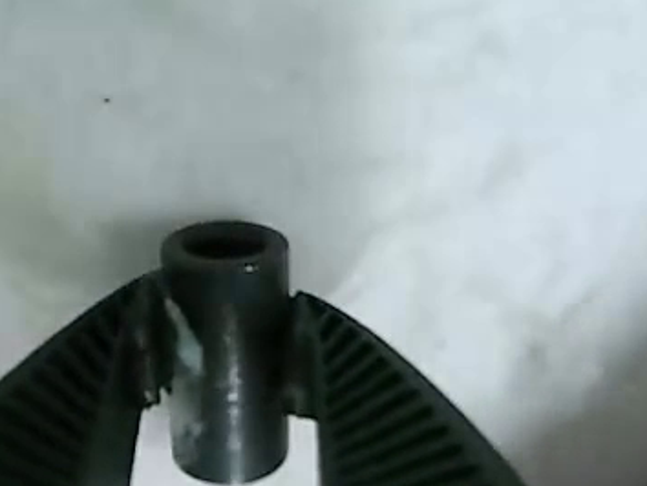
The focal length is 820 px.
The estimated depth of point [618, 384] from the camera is sixteen centimetres.
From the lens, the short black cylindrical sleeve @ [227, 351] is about twelve centimetres away.
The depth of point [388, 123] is fourteen centimetres.
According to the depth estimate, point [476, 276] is fifteen centimetres from the camera.
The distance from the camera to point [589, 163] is fourteen centimetres.
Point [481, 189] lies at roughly fourteen centimetres from the camera.
